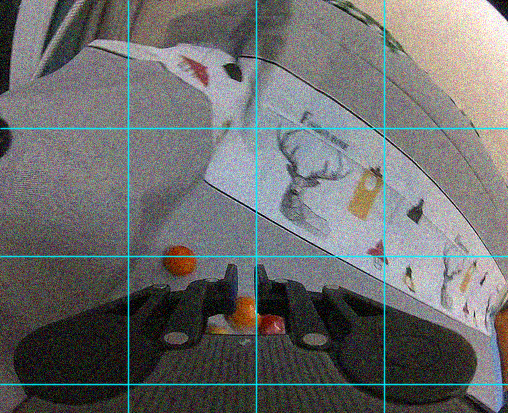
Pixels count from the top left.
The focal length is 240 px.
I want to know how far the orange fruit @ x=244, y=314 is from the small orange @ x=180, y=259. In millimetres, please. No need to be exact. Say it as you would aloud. One hundred millimetres.
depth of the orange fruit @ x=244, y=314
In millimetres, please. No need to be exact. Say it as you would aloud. Two hundred fifty-five millimetres.
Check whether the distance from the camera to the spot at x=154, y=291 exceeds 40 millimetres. Yep.
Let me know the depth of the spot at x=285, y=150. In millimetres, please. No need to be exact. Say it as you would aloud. Four hundred ninety-one millimetres.
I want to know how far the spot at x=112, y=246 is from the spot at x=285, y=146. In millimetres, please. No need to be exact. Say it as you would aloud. Four hundred nineteen millimetres.
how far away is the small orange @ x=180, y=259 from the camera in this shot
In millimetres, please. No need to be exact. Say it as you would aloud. Two hundred seventy-one millimetres.
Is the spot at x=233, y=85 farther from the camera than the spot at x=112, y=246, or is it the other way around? The spot at x=233, y=85.
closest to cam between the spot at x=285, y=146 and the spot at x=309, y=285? The spot at x=309, y=285.
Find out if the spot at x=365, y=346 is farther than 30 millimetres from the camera Yep.
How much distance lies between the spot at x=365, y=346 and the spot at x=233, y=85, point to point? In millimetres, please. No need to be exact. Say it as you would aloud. Four hundred forty-eight millimetres.
